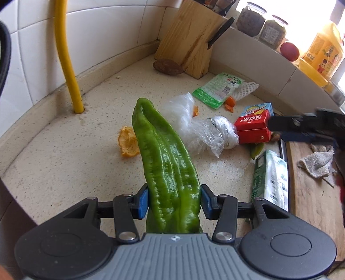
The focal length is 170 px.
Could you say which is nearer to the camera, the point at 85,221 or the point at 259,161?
the point at 85,221

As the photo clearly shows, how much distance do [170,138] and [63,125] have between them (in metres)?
0.196

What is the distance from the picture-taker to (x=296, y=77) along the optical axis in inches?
15.30

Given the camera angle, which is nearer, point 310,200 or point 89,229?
point 89,229

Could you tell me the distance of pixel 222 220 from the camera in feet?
0.226

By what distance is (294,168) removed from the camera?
0.274 m

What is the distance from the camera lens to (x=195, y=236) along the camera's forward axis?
59 millimetres

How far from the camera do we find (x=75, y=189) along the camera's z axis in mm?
175

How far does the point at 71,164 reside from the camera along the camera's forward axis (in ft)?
0.637

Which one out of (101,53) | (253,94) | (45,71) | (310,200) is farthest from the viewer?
(253,94)

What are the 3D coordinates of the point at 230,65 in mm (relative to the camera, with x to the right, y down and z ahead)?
(184, -240, 468)

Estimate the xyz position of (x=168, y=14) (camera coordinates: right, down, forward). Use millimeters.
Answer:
(-16, -407, 421)

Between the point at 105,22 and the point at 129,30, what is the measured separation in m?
0.100

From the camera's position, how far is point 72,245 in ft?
0.152

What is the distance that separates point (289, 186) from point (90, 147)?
36.2 cm

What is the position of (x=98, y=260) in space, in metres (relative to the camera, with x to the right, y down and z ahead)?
(-0.026, 0.042, 0.042)

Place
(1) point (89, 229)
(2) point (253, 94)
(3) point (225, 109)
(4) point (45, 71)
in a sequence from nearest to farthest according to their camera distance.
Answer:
(1) point (89, 229)
(4) point (45, 71)
(3) point (225, 109)
(2) point (253, 94)

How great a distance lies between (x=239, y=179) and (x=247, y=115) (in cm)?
14.3

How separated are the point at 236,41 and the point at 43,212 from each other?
590 mm

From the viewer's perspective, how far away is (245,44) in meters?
0.407

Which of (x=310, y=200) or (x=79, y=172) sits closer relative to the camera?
(x=79, y=172)

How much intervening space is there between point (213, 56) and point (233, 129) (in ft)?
1.049

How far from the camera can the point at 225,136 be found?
0.252 metres
